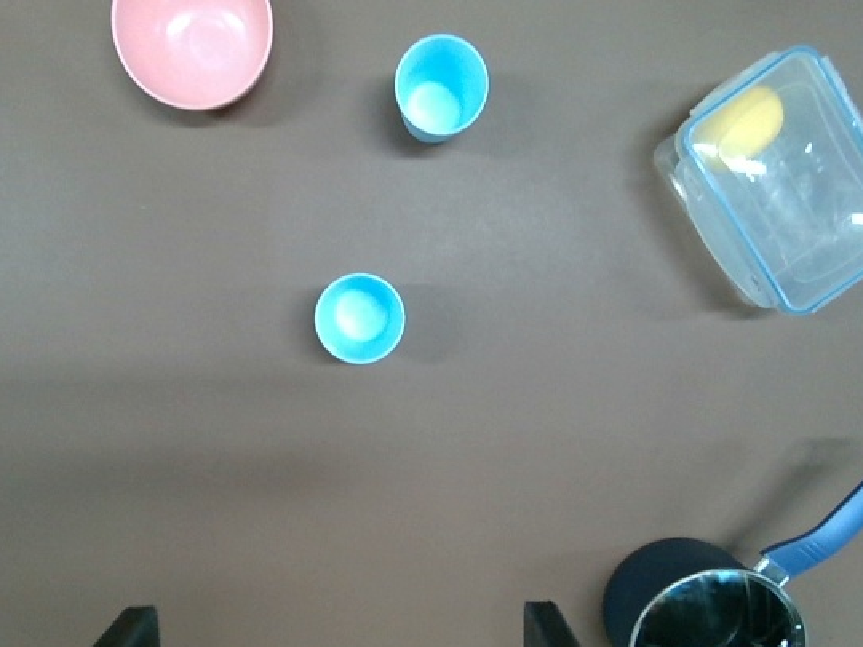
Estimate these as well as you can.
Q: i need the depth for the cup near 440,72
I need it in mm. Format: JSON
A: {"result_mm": 556}
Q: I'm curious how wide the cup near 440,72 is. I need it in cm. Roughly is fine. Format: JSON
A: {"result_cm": 8}
